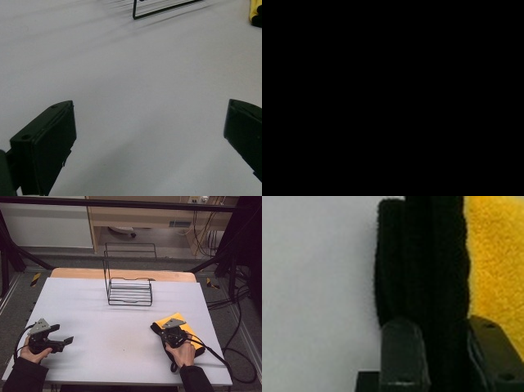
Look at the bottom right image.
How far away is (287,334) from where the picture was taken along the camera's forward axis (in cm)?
11.8

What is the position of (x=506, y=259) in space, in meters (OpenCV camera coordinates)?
(0.031, -0.009, 0.112)

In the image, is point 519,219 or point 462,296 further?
point 519,219

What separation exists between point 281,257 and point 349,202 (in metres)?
0.03

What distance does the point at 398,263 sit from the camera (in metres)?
0.11

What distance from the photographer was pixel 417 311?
0.10 m

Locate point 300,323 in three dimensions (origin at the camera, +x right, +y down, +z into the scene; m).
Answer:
(-0.027, 0.009, 0.120)

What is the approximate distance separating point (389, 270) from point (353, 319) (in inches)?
1.00

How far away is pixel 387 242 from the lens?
4.29 inches

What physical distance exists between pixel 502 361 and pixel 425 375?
15mm

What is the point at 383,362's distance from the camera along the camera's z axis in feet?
0.26

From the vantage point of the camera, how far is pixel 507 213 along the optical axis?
0.12 metres

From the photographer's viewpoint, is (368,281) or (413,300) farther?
(368,281)

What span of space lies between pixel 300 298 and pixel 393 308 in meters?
0.04

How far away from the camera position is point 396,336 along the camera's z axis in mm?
87

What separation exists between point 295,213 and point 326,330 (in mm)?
44

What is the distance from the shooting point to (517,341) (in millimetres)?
103

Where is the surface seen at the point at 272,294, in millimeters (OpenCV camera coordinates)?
(-36, 0, 124)

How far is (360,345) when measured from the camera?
0.12 metres

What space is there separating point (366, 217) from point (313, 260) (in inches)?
0.96
